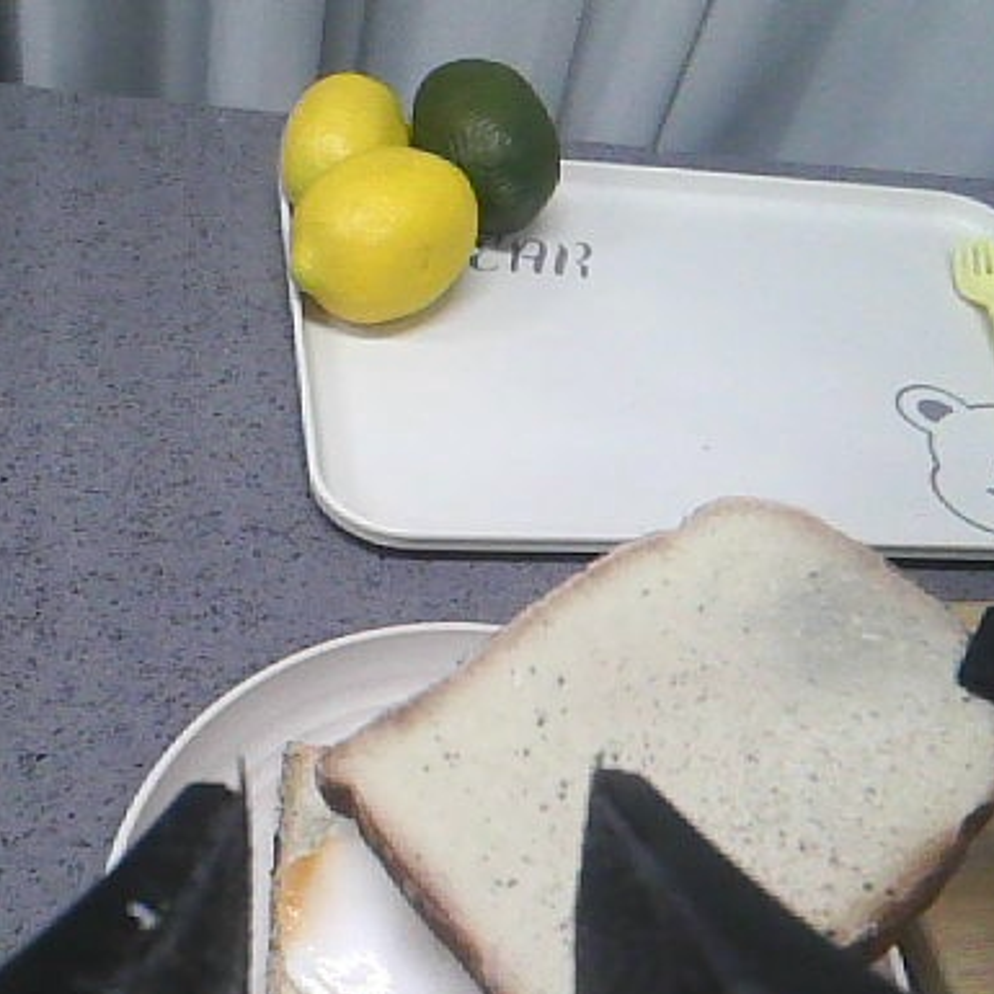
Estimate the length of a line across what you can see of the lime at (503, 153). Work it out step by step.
Physical size ≈ 7.5 cm
Edge pixels: (436, 67), (542, 204)
Apparent size = sqrt((542 - 436)^2 + (204 - 67)^2) = 173 px
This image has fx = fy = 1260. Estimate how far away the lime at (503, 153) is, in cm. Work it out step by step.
Depth = focal length * physical size / apparent size = 1260 * 7.5 / 173 = 54.6 cm
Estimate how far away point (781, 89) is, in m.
0.715
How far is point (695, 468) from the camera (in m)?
0.480
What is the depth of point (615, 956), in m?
0.102
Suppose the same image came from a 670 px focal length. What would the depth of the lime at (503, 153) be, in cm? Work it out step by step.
Depth = focal length * physical size / apparent size = 670 * 7.5 / 173 = 29.0 cm
